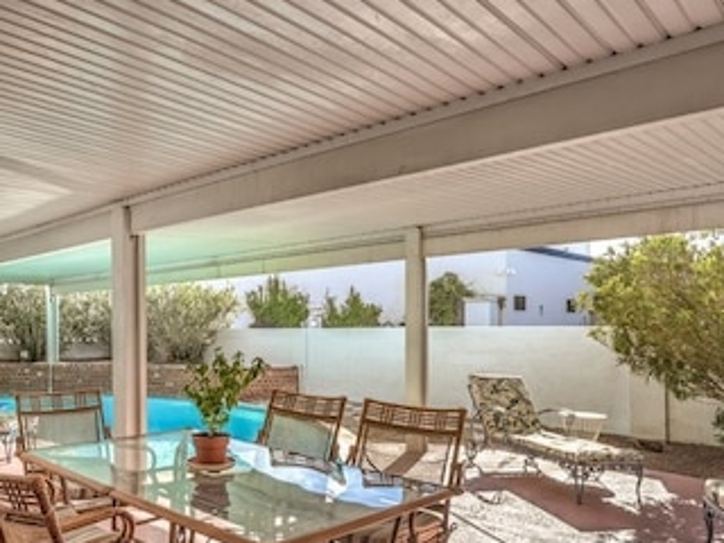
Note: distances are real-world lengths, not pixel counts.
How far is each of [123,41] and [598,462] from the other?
486cm

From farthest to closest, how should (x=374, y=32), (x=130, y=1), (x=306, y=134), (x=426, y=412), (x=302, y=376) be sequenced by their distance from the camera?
(x=302, y=376)
(x=306, y=134)
(x=426, y=412)
(x=374, y=32)
(x=130, y=1)

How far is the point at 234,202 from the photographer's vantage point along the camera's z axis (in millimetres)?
4882

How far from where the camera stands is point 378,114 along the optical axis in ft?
12.6

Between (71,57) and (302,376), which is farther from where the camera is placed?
(302,376)

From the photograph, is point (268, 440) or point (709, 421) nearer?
point (268, 440)

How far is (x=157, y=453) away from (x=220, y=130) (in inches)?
80.5

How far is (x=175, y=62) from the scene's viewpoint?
9.70 feet

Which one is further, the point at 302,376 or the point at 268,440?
the point at 302,376

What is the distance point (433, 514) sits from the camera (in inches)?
124

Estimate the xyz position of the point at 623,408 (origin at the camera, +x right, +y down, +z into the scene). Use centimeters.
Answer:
(330, 183, 871)

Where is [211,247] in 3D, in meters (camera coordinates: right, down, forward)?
(-2.20, -0.33, 8.82)

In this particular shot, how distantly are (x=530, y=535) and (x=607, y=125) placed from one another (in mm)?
2810

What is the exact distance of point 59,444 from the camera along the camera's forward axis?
3.51 metres

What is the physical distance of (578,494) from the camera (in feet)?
18.2

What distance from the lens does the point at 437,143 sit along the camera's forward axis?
151 inches

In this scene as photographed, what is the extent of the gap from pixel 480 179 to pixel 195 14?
10.6ft

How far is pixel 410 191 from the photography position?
5.53 m

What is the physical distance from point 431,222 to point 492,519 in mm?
3546

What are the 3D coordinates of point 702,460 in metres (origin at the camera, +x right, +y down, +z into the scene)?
(3.70, 2.15, 7.55)

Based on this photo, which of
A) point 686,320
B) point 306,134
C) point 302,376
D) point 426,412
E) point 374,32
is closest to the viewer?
point 374,32

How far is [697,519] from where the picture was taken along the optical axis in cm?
512

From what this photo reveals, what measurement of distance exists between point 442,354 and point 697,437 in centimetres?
346
